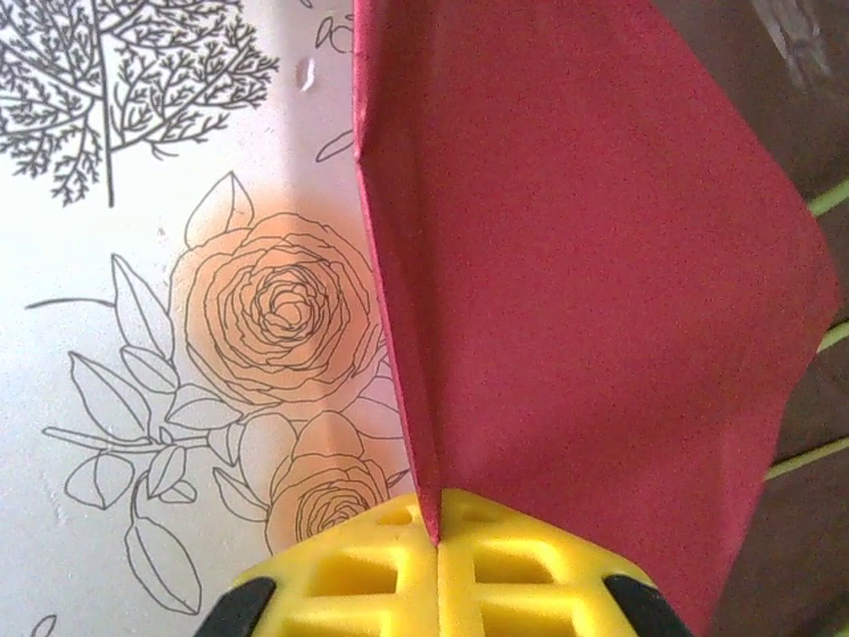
The gripper backs away from the maroon paper @ (608, 285) by moving to the left.
Left/right direction to push the flower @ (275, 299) to the maroon paper @ (608, 285): right.
